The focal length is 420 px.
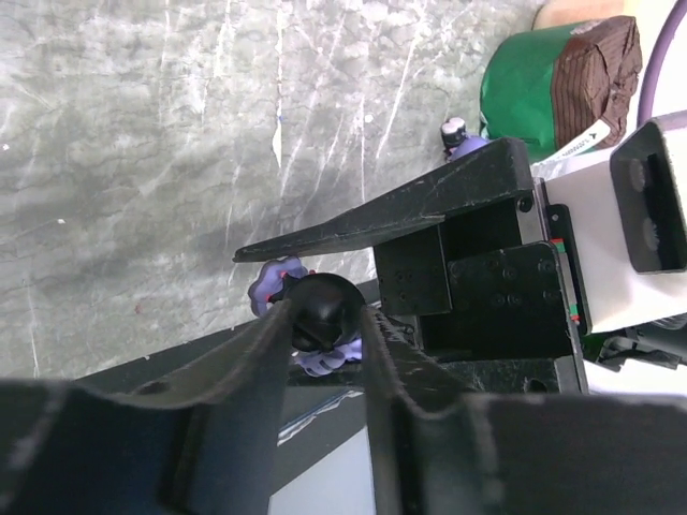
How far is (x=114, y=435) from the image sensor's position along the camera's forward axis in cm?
4.5

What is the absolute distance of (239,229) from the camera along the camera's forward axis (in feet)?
0.851

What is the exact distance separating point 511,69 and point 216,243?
1.094 ft

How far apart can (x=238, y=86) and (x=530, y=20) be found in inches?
15.78

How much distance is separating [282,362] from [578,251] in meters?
0.114

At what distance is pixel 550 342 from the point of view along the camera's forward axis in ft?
0.497

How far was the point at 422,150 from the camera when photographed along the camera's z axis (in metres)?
0.378

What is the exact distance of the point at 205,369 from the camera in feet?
0.279

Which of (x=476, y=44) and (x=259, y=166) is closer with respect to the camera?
(x=259, y=166)

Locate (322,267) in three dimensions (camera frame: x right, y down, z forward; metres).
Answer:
(-0.015, 0.006, 0.322)

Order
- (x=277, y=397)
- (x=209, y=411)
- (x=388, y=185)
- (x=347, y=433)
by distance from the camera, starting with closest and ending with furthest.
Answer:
(x=209, y=411)
(x=277, y=397)
(x=388, y=185)
(x=347, y=433)

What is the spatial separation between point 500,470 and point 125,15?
0.228 metres

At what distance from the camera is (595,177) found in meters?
0.148

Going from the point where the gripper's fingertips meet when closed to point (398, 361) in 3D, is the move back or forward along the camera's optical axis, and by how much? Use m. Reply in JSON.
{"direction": "back", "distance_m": 0.058}

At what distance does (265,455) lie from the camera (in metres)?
0.112

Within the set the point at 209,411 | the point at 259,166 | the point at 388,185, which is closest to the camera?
the point at 209,411

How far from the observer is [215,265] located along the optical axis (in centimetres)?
25.3

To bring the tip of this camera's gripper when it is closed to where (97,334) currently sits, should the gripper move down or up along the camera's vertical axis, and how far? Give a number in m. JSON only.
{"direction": "down", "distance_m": 0.020}

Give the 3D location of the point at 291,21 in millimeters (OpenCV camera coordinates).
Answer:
(-30, -143, 250)

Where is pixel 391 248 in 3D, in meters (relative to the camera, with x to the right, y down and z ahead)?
(0.025, -0.006, 0.215)

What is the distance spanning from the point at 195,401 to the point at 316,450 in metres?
0.337

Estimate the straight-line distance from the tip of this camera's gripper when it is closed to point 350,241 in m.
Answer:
0.040

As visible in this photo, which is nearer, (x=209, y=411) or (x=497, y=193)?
(x=209, y=411)

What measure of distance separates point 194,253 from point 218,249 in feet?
0.050

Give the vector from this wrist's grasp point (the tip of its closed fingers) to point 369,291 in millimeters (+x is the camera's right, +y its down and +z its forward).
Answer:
(31, 10, 226)

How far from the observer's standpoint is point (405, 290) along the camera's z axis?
0.209 metres

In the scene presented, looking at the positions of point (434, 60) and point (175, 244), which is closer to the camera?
point (175, 244)
